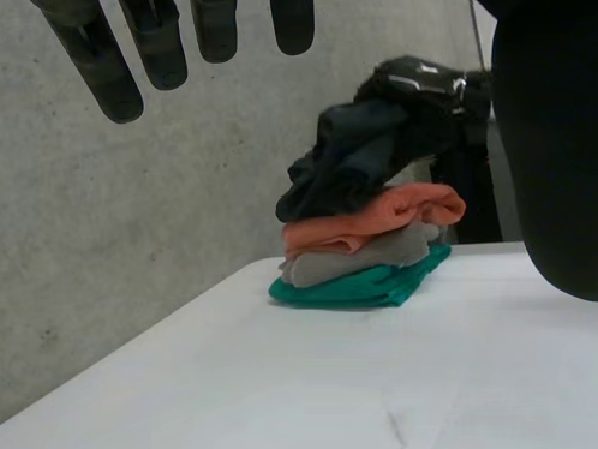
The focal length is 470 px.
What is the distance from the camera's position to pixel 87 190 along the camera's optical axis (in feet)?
2.38

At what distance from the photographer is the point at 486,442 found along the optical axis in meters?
0.35

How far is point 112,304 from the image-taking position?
746mm

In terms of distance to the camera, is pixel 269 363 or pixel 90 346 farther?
pixel 90 346

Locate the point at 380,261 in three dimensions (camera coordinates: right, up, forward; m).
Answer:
(0.103, -0.046, 0.597)

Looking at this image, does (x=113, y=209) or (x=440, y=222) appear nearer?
(x=440, y=222)

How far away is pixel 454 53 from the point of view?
2203 mm

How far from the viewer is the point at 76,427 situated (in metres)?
0.54

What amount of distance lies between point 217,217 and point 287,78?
42.6 centimetres

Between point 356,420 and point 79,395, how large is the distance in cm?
39.9

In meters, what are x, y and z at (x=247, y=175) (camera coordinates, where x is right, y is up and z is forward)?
(-0.109, 0.105, 1.016)

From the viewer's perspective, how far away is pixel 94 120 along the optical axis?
0.74m

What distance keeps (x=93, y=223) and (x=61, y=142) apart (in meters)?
0.13

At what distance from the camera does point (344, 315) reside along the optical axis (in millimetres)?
620

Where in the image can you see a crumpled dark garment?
(342, 162)

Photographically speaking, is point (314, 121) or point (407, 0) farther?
point (407, 0)

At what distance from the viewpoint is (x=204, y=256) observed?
0.90 metres

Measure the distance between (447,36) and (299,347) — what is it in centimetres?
198.9
